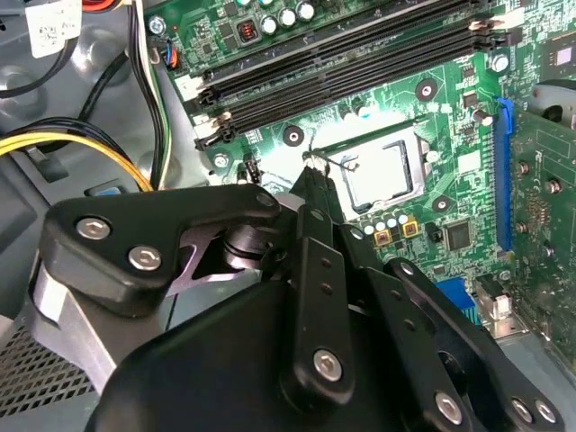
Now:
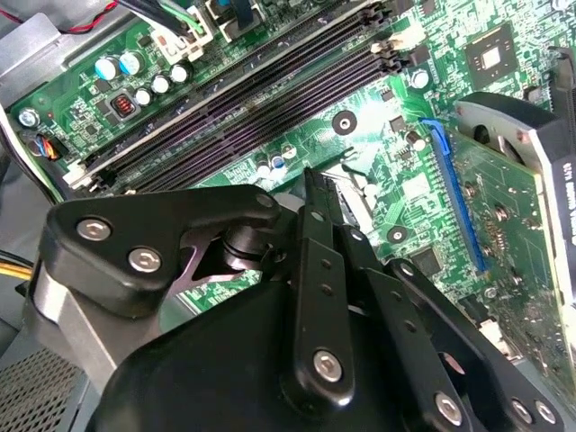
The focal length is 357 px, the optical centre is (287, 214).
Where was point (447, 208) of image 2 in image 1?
[490, 187]
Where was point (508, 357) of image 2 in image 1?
[515, 331]
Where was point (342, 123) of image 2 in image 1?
[424, 90]
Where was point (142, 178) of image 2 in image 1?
[239, 104]
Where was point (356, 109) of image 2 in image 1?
[439, 79]
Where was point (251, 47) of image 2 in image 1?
[368, 3]
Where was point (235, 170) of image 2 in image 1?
[321, 114]
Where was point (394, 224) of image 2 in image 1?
[441, 194]
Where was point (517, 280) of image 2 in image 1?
[549, 251]
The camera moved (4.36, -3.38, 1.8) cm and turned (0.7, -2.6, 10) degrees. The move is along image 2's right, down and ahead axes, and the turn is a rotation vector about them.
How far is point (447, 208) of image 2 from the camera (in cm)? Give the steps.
In image 1: (490, 187)
Lens distortion: small
With the camera's turn undone = (490, 187) rotated by (-0.7, 2.6, -10) degrees = (504, 154)
Shift in x = 504 − 447 = 57 px
Pixels from centre = 504 − 287 = 217 px
Depth = (focal length × move right − pixels from centre × move ahead) / shift = (357 × 4.36 − 217 × 1.8) / 57 = (1556.52 − 390.6) / 57 = 1165.92 / 57 = 20.5 cm
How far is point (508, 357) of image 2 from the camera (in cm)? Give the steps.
In image 1: (515, 331)
Lens distortion: small
With the camera's turn undone = (515, 331) rotated by (-0.7, 2.6, -10) degrees = (557, 295)
Shift in y = 295 − 357 = -62 px
Pixels from centre = 295 − 214 = 81 px
Depth = (focal length × move down − pixels from centre × move ahead) / shift = (357 × (-3.38) − 81 × 1.8) / (-62) = (-1206.66 − 145.8) / (-62) = -1352.46 / (-62) = 21.8 cm
